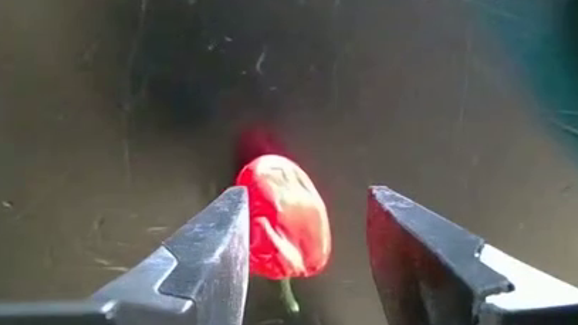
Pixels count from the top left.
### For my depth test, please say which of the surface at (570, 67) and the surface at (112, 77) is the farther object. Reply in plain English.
The surface at (570, 67) is the farther one.

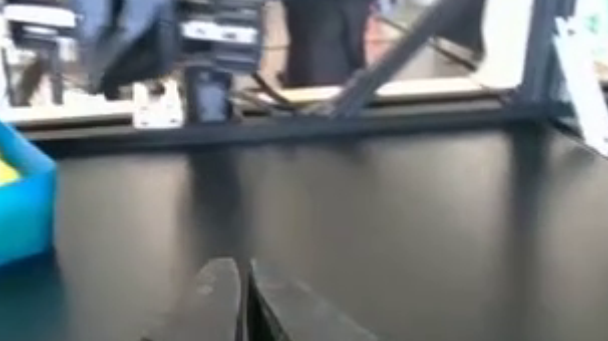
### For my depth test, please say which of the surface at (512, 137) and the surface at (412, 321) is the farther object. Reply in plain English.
The surface at (512, 137) is the farther one.

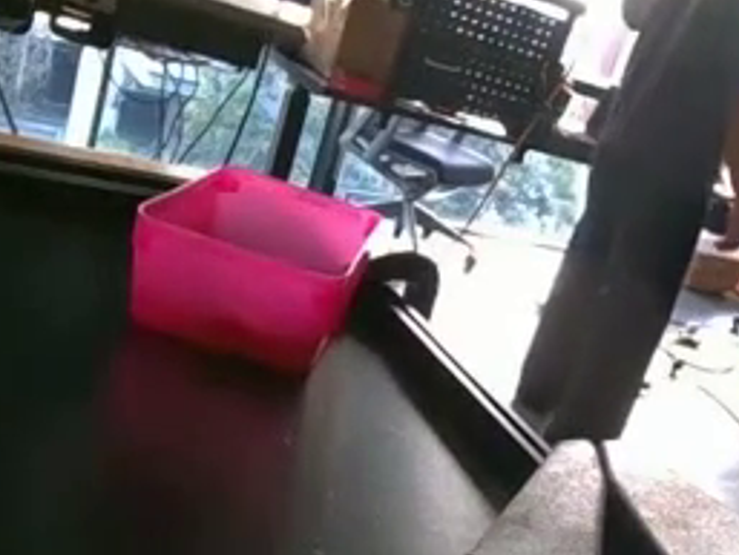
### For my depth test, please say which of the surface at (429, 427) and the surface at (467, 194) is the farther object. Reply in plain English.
The surface at (467, 194) is the farther one.

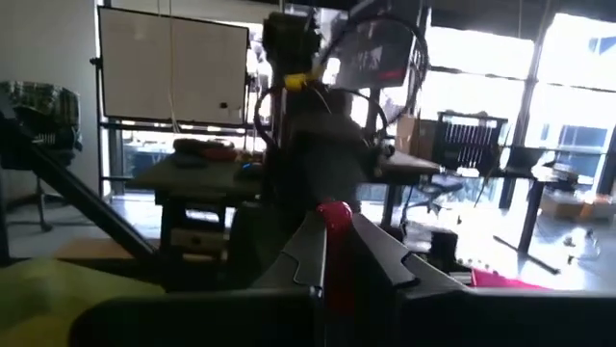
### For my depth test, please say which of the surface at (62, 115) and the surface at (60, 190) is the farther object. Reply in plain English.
The surface at (62, 115) is the farther one.

